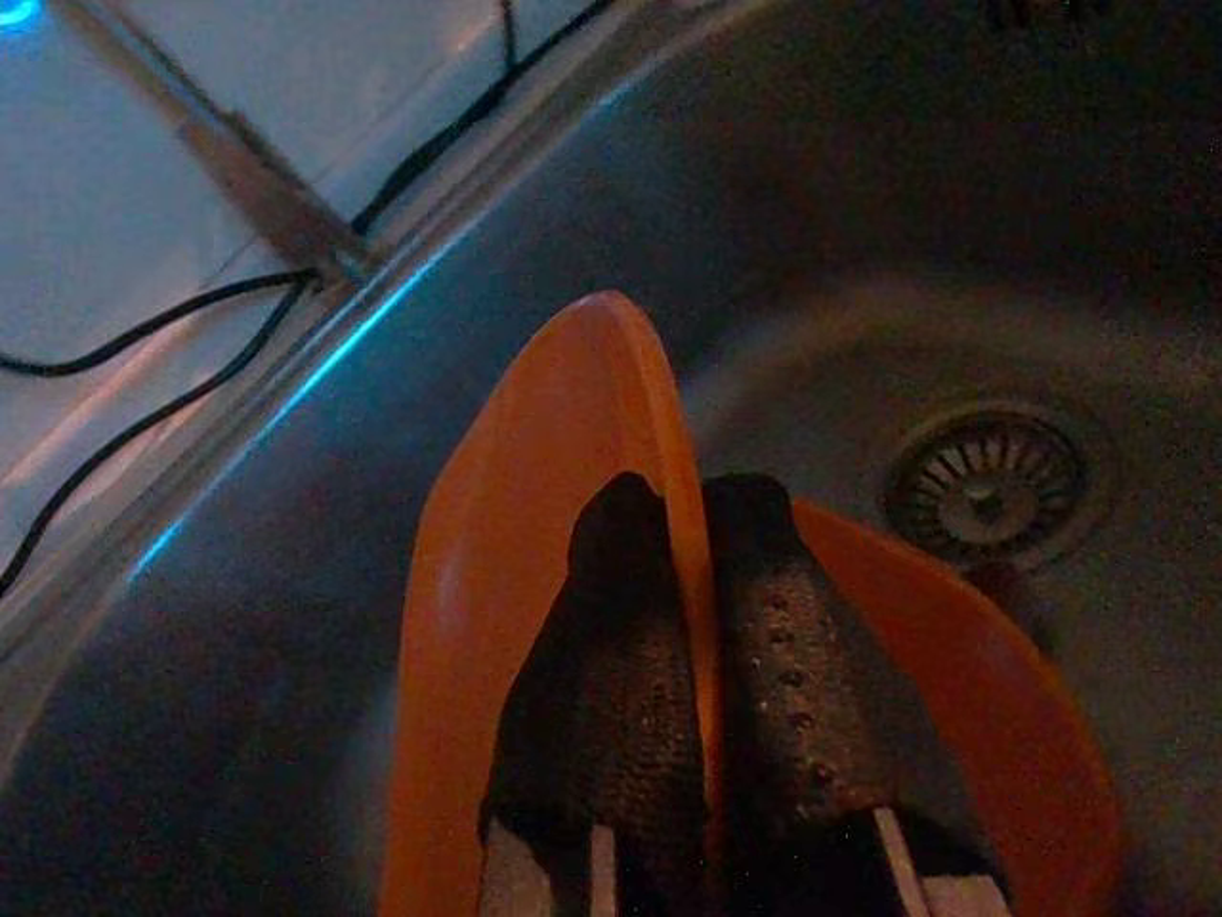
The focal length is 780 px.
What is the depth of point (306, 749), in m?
0.369
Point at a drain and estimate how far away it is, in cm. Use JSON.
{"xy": [986, 478], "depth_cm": 36.4}
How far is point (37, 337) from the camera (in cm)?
37.1
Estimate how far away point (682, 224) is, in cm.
40.8
